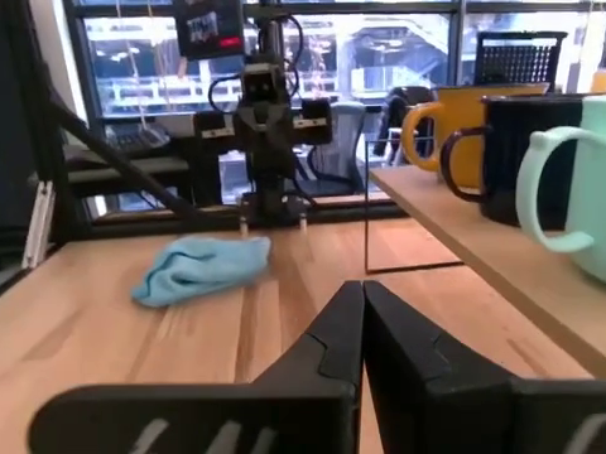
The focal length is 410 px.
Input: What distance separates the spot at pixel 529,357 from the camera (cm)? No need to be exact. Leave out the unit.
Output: 37
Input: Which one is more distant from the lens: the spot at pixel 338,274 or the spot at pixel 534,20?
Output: spot at pixel 534,20
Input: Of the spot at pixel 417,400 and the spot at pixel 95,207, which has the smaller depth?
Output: spot at pixel 417,400
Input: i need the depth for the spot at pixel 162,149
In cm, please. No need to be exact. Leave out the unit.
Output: 117
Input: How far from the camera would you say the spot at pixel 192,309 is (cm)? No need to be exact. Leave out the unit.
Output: 49
